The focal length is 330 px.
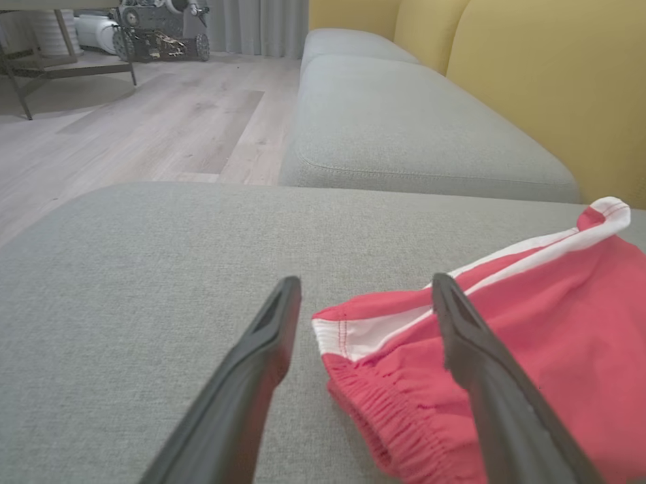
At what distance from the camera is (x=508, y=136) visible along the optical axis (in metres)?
0.66

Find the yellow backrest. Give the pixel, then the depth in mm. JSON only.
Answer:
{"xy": [609, 98], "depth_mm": 562}

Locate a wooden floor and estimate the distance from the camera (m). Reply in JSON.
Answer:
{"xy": [133, 133], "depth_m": 1.509}

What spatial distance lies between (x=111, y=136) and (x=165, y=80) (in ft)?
3.35

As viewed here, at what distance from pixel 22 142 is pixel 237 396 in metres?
1.77

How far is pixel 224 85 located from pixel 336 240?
2311 mm

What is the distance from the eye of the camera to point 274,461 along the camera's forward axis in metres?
0.16

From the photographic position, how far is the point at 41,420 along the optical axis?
17.7 cm

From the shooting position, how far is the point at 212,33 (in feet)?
10.60

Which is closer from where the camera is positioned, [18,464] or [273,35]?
[18,464]

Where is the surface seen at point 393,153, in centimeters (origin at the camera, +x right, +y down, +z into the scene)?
(12.1, -15.2, 56.5)

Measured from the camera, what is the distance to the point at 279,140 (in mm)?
1544

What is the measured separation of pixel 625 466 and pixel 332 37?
87.37 inches

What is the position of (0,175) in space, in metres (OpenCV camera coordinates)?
(-1.029, -0.212, 1.152)

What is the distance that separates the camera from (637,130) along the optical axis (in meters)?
0.50

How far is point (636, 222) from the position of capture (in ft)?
1.19

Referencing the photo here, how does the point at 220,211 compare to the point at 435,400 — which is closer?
the point at 435,400

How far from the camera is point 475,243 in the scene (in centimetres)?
30.2

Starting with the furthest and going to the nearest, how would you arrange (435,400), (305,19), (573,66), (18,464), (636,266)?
(305,19)
(573,66)
(636,266)
(18,464)
(435,400)
